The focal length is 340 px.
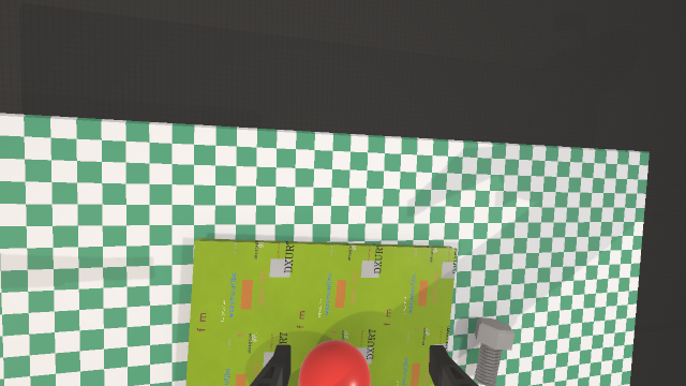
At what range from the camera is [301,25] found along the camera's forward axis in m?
1.189

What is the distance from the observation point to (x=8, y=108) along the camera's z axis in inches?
39.40

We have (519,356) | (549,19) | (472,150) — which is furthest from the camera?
(549,19)

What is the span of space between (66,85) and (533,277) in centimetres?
130.2

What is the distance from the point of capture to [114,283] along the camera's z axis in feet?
0.859

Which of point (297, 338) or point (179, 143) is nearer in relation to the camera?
point (179, 143)

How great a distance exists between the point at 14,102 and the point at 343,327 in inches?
49.45

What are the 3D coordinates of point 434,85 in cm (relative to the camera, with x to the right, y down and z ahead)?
(35.6, -41.8, 132.5)

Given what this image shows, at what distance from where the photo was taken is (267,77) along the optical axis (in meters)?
1.172

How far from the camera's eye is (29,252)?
0.247 metres

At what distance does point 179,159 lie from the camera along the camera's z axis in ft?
0.877

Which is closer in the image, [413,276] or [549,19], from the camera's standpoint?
[413,276]

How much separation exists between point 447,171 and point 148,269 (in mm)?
271

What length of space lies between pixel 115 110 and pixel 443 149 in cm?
112.0

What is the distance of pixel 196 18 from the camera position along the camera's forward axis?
110.7 cm

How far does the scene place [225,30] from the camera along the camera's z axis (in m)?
1.130

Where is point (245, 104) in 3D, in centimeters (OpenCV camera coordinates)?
(-33.0, -30.1, 116.1)

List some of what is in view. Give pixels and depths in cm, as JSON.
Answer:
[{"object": "book", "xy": [316, 307], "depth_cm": 29.2}, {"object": "bolt", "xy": [491, 349], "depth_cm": 32.4}, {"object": "ball", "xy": [334, 366], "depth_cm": 25.0}]
